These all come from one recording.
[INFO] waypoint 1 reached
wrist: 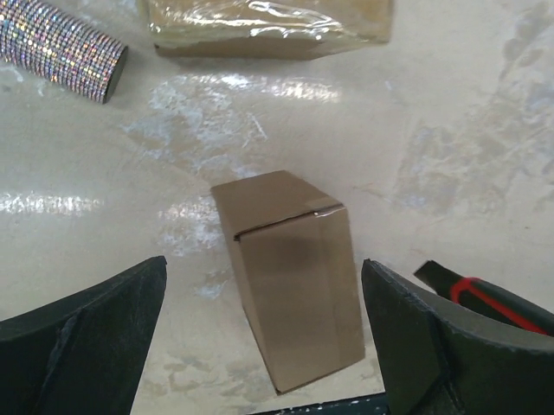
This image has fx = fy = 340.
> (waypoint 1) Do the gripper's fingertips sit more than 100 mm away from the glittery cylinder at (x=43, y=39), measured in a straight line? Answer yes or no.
yes
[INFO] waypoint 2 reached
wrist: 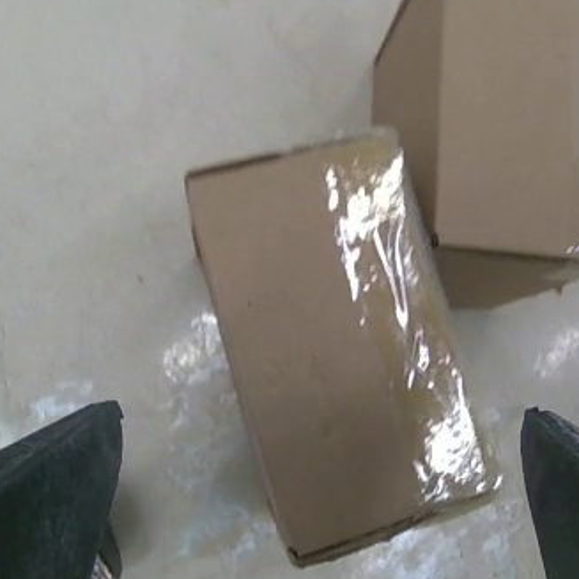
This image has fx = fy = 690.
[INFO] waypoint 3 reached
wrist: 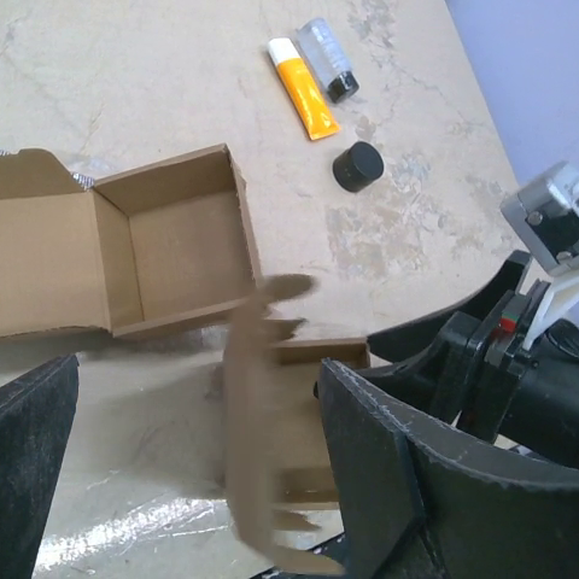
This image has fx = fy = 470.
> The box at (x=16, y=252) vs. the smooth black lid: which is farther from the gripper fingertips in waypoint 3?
smooth black lid
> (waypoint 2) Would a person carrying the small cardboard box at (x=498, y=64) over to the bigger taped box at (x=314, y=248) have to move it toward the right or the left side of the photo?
left
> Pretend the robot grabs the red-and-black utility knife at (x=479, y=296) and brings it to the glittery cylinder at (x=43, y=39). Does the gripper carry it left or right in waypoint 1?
left
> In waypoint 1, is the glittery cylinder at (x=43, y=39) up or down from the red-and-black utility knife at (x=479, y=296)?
up
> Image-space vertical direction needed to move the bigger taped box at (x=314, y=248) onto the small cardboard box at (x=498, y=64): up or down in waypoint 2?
up
